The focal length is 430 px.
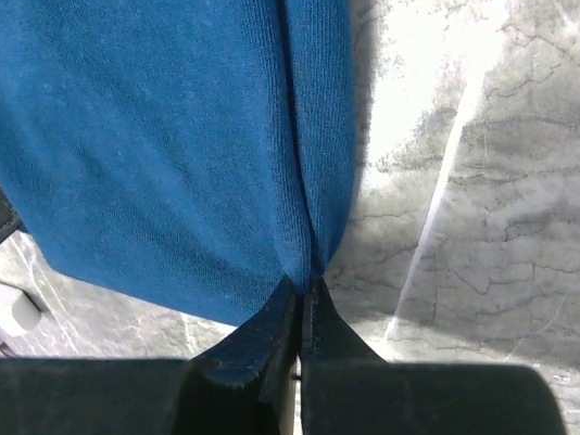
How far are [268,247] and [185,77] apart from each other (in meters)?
0.057

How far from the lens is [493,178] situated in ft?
0.304

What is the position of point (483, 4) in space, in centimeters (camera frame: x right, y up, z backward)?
(3.5, 3.9, -7.6)

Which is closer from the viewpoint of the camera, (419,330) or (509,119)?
(509,119)

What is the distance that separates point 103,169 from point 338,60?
0.112 meters

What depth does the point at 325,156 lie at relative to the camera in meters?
0.107

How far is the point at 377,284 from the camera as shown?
0.133 meters

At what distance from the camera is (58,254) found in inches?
8.63

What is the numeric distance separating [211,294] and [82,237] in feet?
0.240

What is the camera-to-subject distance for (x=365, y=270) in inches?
5.21

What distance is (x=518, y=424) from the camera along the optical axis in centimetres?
2.9

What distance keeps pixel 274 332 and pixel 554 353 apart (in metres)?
0.077

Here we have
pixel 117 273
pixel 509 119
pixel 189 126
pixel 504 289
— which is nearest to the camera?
pixel 509 119

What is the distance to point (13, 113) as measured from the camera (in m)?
0.181

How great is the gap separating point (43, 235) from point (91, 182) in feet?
0.194

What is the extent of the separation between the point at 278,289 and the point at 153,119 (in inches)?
2.59

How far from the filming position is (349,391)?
0.032 metres

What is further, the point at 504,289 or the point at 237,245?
the point at 237,245

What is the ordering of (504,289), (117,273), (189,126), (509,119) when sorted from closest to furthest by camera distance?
(509,119) < (504,289) < (189,126) < (117,273)

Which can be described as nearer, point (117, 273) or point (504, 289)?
point (504, 289)

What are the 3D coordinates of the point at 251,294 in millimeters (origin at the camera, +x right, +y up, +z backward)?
(-14, -29, -159)

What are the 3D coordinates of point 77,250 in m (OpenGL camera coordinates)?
(-0.100, -0.016, -0.207)

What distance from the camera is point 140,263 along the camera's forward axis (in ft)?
0.601
